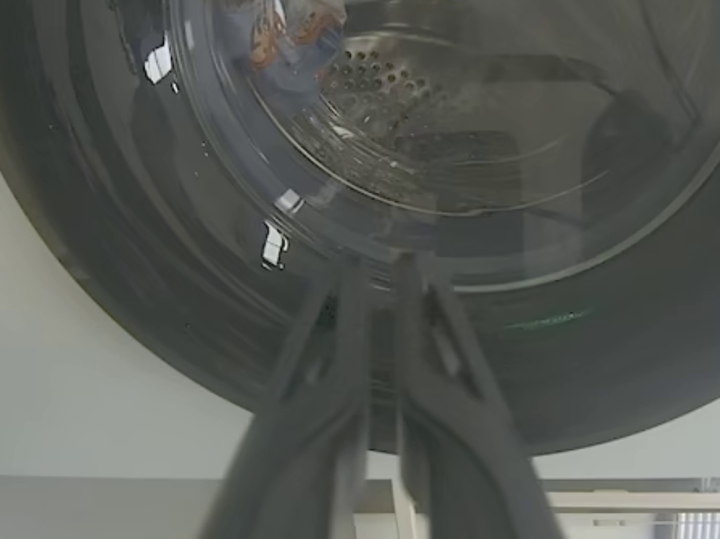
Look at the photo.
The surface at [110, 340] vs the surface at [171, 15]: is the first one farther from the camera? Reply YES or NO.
YES
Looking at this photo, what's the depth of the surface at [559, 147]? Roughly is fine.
456 mm
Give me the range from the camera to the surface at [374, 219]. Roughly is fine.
495 mm
